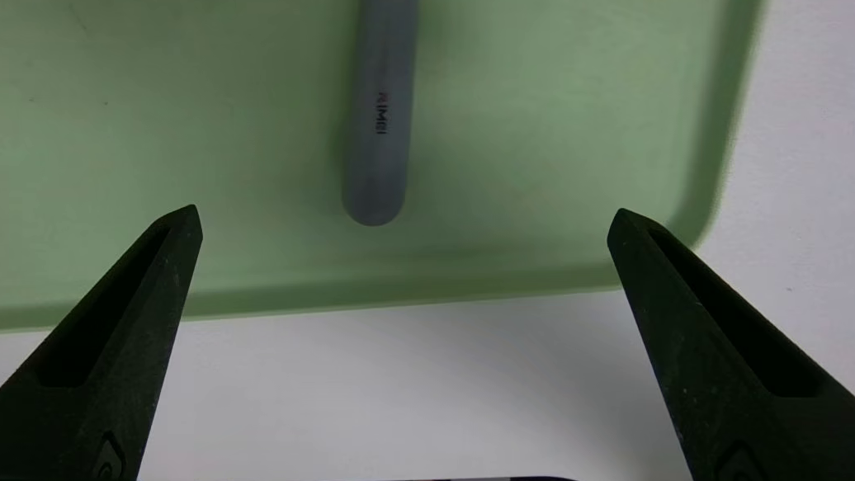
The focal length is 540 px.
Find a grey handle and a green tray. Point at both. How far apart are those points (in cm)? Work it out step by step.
Grey handle: pixel (380, 142), depth ≈ 18.1 cm
Green tray: pixel (75, 91), depth ≈ 19.8 cm
Difference across the image ≈ 11.5 cm
Depth difference = 19.8 - 18.1 = 1.7 cm
Total distance = √(difference across the image² + depth difference²) = √(11.5² + 1.7²) = 11.6 cm
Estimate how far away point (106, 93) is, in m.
0.20
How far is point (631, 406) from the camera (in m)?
0.27
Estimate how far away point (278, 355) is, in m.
0.27
